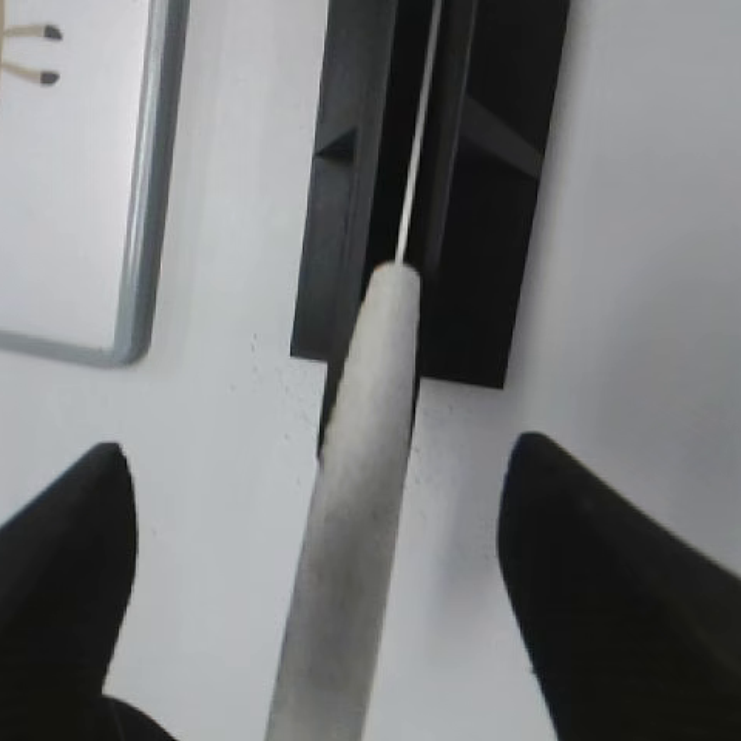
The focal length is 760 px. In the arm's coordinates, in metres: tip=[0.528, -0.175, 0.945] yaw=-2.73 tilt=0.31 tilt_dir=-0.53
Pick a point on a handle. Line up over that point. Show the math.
Handle: pixel (363, 494)
Going straight down, the gripper lands at: (331, 474)
Offset right in the image ≈ 0.005 m
Offset up in the image ≈ -0.003 m
Image right, in the arm's axes = (cos(yaw), sin(yaw)) = (cos(-2.73), sin(-2.73)) = (-0.916, -0.400)
Image up, in the arm's axes = (-sin(yaw), cos(yaw)) = (0.400, -0.916)
Move = offset right · image right + offset up · image up = 0.005 · (-0.916, -0.400) + (-0.003) · (0.400, -0.916) = (-0.006, 0.001) m
Target = tip + move = (0.528, -0.175) + (-0.006, 0.001) = (0.522, -0.174) m
Distance to move = √((-0.006)² + 0.001²) = 0.006 m
Lined up already (within 0.02 m)? 0.006 < 0.02, so yes
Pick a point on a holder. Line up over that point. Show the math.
Holder: pixel (487, 186)
Going straight down, the gripper lands at: (331, 474)
Offset right in the image ≈ 0.031 m
Offset up in the image ≈ 0.053 m
Image right, in the arm's axes = (cos(yaw), sin(yaw)) = (cos(-2.73), sin(-2.73)) = (-0.916, -0.400)
Image up, in the arm's axes = (-sin(yaw), cos(yaw)) = (0.400, -0.916)
Move = offset right · image right + offset up · image up = 0.031 · (-0.916, -0.400) + 0.053 · (0.400, -0.916) = (-0.007, -0.061) m
Target = tip + move = (0.528, -0.175) + (-0.007, -0.061) = (0.521, -0.236) m
Distance to move = √((-0.007)² + (-0.061)²) = 0.061 m
Lined up already (within 0.02 m)? 0.061 ≥ 0.02, so no
